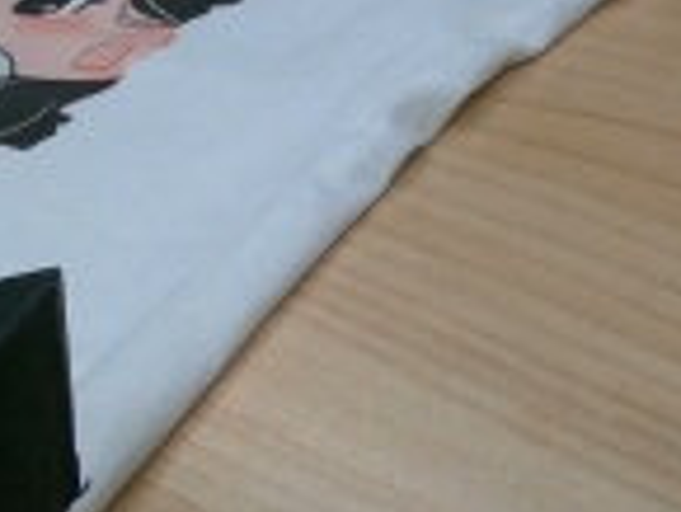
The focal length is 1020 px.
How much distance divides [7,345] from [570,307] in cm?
11.0

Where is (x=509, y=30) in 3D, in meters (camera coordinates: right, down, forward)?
(0.039, -0.051, 0.232)

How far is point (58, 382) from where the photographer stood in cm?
9.5

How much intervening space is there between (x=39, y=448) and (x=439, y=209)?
0.386ft

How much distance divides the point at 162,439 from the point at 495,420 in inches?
2.05

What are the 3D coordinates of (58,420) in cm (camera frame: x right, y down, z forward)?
(-2.6, 1.5, 9.5)

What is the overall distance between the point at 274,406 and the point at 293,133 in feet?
0.238

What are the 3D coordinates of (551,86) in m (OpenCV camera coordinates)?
(0.046, -0.037, 0.223)

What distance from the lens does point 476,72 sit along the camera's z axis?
0.220m

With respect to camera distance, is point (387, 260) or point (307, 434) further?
point (387, 260)

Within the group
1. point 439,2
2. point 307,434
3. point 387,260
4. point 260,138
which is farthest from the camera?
point 439,2

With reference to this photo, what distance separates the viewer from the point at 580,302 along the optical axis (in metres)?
0.173

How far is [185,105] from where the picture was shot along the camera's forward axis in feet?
0.760

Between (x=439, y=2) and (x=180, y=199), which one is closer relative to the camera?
(x=180, y=199)

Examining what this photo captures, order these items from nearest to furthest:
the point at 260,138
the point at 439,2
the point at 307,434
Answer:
the point at 307,434, the point at 260,138, the point at 439,2

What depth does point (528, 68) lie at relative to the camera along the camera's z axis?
229 millimetres

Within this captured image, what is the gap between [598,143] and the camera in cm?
20.5

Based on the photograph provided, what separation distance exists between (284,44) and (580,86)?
0.072 m

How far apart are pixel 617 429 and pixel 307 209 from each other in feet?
0.239

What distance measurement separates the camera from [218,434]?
0.530 ft

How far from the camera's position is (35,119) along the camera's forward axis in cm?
23.6

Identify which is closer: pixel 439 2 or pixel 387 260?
pixel 387 260

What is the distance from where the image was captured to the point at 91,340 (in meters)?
0.178
